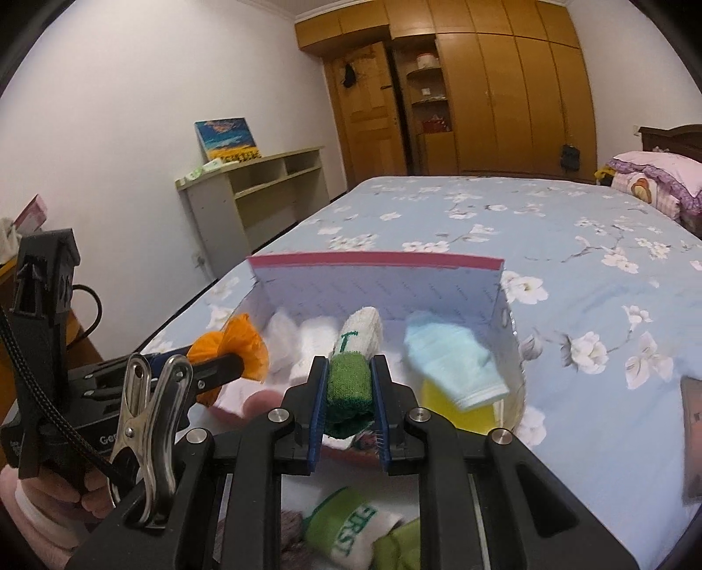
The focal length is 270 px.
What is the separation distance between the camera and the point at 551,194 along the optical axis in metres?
0.761

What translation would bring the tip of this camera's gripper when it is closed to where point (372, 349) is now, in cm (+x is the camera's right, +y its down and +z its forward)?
(0.9, -0.9, 0.2)

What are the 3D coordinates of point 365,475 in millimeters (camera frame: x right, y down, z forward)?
(11, 140, 175)

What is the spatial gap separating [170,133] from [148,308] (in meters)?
1.009

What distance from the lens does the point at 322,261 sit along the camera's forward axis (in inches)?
10.91

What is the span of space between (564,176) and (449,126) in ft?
4.436

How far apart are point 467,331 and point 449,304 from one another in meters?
0.059

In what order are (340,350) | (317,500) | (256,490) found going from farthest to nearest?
(317,500)
(340,350)
(256,490)

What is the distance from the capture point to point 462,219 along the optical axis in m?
0.585

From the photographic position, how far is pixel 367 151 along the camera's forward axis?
3017mm

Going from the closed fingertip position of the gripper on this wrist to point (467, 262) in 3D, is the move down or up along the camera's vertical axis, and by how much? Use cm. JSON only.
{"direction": "up", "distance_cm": 6.5}

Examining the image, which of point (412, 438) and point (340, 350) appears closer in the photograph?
point (412, 438)

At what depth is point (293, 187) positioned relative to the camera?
218.0 cm

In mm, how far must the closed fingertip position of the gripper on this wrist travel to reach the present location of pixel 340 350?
12

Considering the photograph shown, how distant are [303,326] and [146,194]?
1.408m

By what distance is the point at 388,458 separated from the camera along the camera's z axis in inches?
2.52

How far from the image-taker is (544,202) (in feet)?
2.224

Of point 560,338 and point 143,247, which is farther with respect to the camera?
point 143,247

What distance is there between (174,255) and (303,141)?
1.810m

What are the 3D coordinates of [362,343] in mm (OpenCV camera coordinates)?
(5, 24, 128)

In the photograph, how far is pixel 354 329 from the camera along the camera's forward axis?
14.0 cm

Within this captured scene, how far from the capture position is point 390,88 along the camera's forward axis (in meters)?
2.357

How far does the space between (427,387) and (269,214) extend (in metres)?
2.039

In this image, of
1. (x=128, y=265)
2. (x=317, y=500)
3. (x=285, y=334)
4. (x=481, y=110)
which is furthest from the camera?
(x=481, y=110)

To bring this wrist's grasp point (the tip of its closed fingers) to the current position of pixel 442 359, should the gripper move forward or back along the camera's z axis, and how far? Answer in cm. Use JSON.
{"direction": "forward", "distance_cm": 6.3}

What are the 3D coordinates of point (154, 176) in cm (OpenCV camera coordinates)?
(-107.4, -64.7, 107.9)

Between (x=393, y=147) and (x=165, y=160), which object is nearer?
(x=165, y=160)
